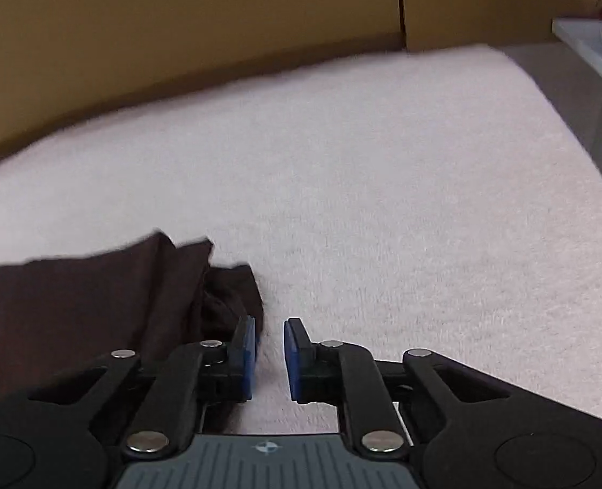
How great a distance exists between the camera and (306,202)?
29.6cm

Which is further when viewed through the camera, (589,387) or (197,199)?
(197,199)

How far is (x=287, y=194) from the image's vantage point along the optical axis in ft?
1.010

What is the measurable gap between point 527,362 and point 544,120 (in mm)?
220

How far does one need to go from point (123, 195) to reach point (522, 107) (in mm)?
388

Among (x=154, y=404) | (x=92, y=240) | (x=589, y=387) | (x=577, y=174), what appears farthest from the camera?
(x=92, y=240)

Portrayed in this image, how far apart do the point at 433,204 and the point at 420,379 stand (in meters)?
0.203

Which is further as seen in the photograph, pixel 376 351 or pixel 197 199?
pixel 197 199

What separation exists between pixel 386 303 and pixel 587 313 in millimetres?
122

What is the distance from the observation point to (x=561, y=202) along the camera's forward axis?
233 mm

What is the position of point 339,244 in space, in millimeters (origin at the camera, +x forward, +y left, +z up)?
(263, -25, 0)

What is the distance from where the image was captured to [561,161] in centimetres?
25.5

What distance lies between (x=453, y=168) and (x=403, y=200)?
0.163ft

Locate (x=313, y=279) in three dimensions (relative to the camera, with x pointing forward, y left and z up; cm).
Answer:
(25.0, -0.8, -2.2)

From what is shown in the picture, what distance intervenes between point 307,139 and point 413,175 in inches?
4.19

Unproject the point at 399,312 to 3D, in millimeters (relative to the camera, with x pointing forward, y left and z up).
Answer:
(220, -56, -38)

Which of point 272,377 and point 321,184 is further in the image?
point 321,184

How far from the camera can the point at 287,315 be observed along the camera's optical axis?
0.237 m

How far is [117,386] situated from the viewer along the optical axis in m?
0.072

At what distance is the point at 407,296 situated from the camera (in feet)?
0.738

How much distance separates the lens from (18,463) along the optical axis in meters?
0.044

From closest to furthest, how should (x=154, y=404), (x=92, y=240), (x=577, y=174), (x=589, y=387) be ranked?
(x=154, y=404) → (x=589, y=387) → (x=577, y=174) → (x=92, y=240)

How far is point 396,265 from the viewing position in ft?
0.788
